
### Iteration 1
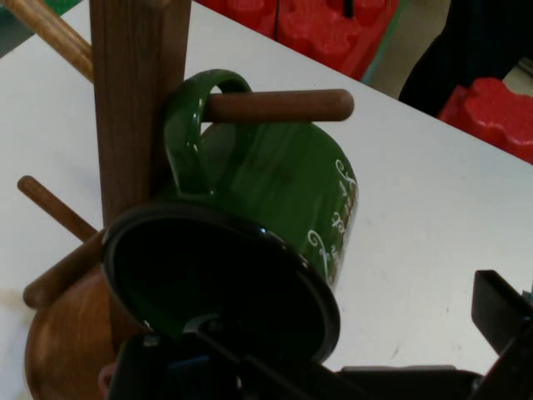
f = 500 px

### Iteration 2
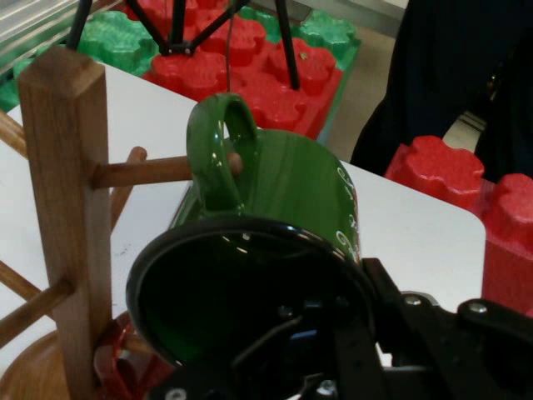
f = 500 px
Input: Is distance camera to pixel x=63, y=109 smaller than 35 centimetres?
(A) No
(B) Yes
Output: B
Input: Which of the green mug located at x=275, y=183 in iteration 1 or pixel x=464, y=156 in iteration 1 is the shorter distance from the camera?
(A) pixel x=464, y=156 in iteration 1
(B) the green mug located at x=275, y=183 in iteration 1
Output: B
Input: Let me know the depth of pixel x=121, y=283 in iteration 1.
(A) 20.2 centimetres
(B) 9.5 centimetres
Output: A
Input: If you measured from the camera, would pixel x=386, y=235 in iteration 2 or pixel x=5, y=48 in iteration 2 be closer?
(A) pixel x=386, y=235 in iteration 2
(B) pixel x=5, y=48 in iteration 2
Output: A
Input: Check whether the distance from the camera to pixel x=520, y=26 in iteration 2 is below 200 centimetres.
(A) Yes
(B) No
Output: A
